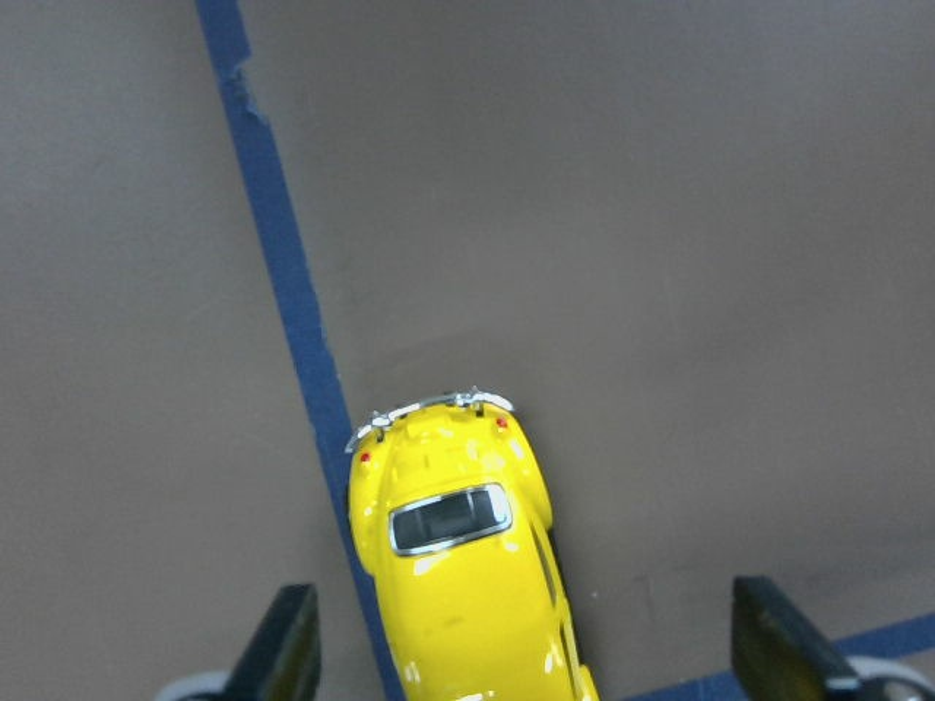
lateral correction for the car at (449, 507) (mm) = 16 to the left
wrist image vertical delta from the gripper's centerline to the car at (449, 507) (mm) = 25 up
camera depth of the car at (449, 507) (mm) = 148
